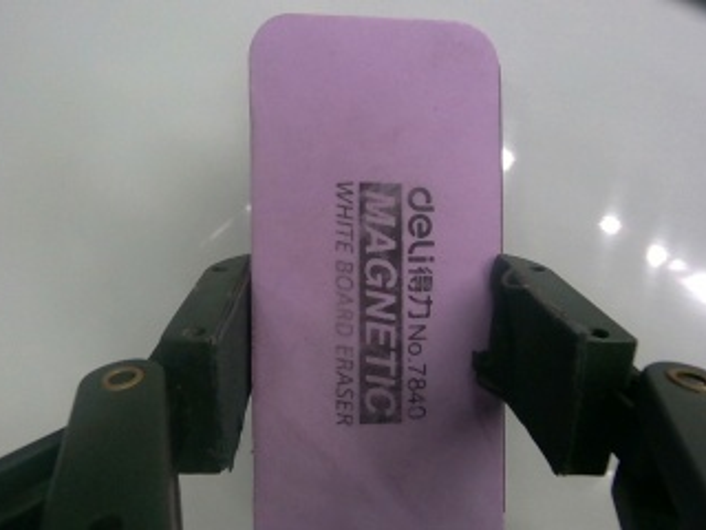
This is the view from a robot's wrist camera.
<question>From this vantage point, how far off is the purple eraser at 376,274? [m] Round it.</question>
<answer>Estimated at 0.09 m.</answer>
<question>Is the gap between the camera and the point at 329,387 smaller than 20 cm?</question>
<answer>Yes</answer>
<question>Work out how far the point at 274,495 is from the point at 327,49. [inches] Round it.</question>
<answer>It's about 3 in.</answer>
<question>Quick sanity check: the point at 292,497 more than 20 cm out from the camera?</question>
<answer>No</answer>
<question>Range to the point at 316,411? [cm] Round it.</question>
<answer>Maybe 9 cm.</answer>
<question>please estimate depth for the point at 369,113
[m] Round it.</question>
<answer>0.09 m, roughly.</answer>
